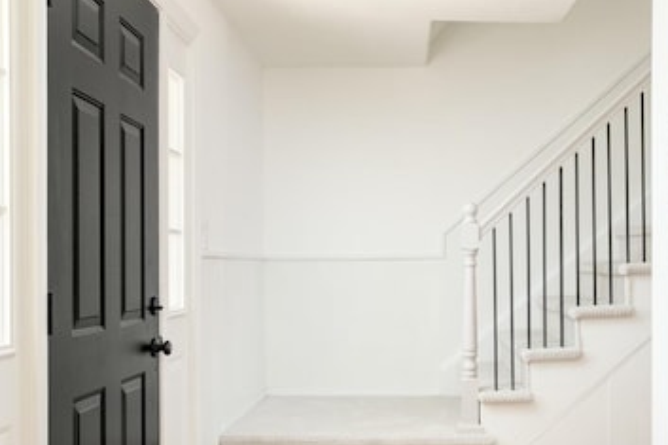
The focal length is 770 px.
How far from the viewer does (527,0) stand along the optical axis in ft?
12.7

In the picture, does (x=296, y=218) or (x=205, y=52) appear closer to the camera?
(x=205, y=52)

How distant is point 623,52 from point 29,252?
4212 millimetres

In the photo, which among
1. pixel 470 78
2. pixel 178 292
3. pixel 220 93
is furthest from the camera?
pixel 470 78

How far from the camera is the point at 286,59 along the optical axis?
511 cm

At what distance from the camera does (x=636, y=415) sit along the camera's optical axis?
376 cm

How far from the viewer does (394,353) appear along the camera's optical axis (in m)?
5.21

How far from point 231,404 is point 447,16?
2.39m

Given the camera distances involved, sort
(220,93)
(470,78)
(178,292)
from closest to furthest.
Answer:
(178,292), (220,93), (470,78)

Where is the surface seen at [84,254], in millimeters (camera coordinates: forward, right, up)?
(2347, -739, -99)

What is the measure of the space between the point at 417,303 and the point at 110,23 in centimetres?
313

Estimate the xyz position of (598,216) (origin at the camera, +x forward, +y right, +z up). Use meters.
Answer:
(4.93, 1.74, 0.04)

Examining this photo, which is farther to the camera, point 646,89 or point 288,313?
point 288,313

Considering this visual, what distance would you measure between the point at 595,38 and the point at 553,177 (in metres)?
0.95

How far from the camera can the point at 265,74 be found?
5381 millimetres

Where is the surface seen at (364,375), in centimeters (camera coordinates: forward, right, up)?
(524, 21, -106)

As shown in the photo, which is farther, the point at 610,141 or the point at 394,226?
the point at 394,226

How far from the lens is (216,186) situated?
3.94 m

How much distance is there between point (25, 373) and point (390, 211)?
138 inches

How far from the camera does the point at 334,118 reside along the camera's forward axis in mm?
5340

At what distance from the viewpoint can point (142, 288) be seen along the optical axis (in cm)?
286

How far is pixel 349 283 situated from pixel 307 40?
1.64 m

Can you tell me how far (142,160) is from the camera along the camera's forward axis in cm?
290
